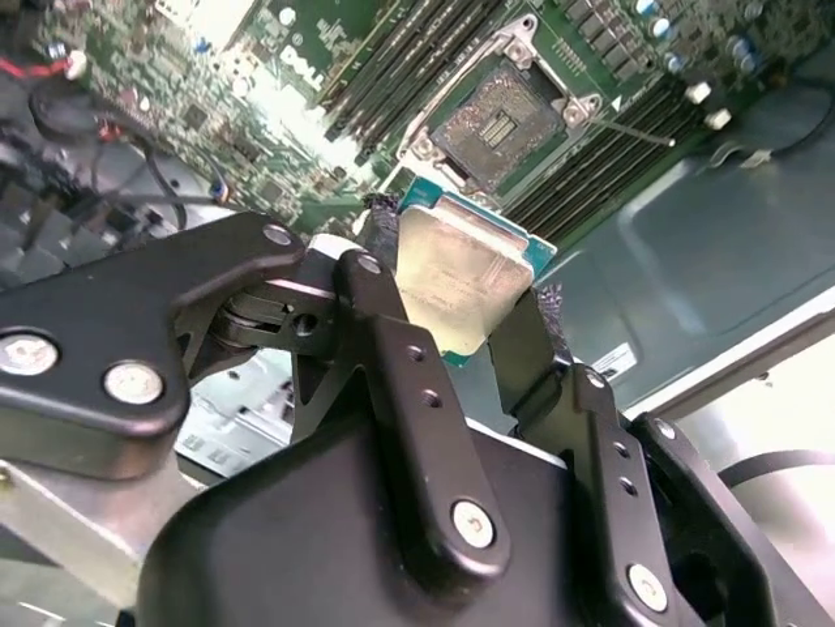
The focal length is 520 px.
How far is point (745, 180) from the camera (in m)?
0.257
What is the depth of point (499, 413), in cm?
29.1
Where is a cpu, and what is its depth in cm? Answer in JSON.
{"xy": [463, 280], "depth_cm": 14.9}
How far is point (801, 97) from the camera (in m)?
0.256
